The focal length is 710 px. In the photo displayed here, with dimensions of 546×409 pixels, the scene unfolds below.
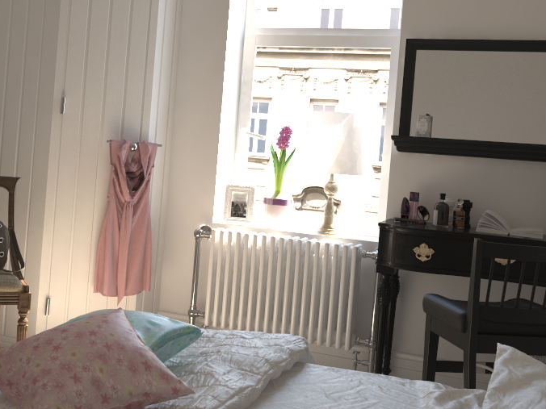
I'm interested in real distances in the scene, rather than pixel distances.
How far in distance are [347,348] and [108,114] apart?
5.57ft

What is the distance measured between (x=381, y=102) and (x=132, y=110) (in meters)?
1.35

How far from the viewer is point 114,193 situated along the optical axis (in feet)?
12.0

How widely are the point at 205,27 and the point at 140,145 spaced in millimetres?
797

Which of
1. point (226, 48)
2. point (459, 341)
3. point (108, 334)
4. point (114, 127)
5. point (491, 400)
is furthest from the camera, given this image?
point (226, 48)

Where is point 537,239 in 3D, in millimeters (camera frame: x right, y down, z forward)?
(1133, 146, 3155)

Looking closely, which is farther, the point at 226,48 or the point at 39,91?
the point at 226,48

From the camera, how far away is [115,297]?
377 centimetres

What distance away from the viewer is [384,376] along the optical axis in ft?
6.92

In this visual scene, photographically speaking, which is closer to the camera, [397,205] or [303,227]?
[397,205]

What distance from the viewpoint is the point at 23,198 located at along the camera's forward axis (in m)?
3.60

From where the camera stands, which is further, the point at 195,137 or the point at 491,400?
the point at 195,137

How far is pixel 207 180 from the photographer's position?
3.98 m

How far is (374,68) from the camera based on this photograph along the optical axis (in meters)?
3.92

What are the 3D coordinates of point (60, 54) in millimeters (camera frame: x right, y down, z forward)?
(-1074, -760, 3516)

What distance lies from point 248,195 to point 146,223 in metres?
0.60

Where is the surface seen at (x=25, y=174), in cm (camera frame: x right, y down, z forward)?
(-127, -15, 359)

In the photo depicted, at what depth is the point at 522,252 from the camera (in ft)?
8.34

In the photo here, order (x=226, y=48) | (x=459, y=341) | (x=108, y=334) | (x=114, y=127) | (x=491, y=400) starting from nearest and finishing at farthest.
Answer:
(x=108, y=334) → (x=491, y=400) → (x=459, y=341) → (x=114, y=127) → (x=226, y=48)

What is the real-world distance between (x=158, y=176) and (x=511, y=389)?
98.9 inches

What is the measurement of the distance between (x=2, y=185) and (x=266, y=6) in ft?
6.00

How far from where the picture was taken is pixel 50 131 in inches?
139

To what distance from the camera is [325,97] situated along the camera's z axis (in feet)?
13.2
